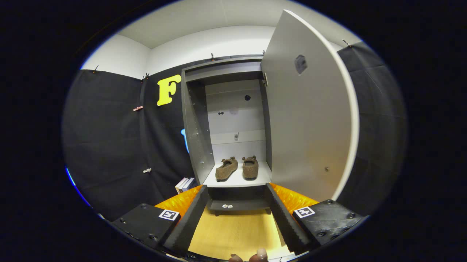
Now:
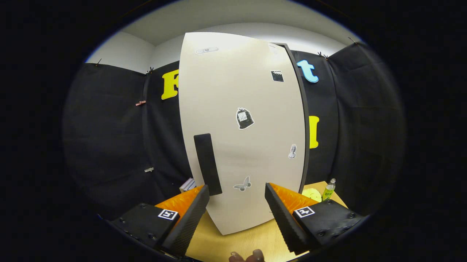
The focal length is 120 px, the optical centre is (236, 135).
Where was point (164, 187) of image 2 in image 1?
[161, 186]
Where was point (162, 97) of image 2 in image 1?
[158, 104]
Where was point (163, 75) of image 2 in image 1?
[158, 82]
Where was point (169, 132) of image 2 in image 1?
[165, 136]
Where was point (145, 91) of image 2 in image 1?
[141, 97]
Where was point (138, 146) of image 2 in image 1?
[136, 149]
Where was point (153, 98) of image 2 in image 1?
[150, 104]
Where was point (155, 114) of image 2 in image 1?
[152, 119]
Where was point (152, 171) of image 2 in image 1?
[150, 172]
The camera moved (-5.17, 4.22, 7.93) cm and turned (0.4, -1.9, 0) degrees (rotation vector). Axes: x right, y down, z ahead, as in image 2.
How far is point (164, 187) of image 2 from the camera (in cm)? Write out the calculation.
Match in image 1: (161, 186)
Lens distortion: too large to triangulate
Estimated depth: about 86.6 cm
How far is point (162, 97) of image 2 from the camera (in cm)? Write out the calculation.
Match in image 1: (158, 104)
Lens distortion: too large to triangulate
Estimated depth: about 80.3 cm
